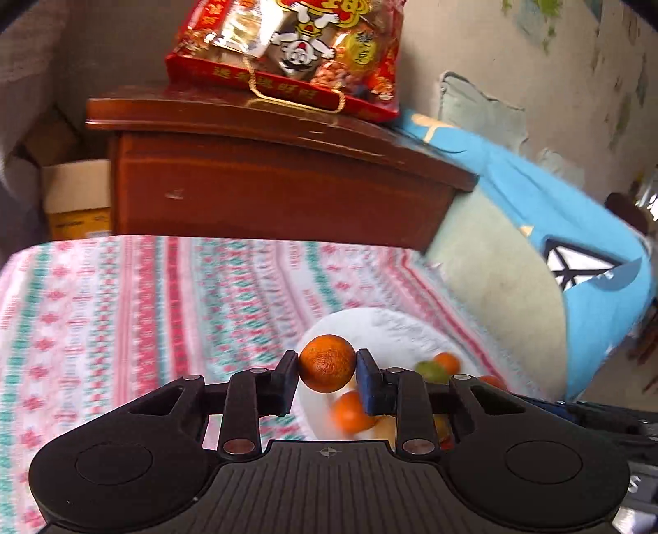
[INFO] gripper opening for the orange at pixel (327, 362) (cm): 2.8
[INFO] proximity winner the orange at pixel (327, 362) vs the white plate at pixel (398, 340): orange
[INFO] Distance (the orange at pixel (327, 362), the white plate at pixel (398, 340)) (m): 0.190
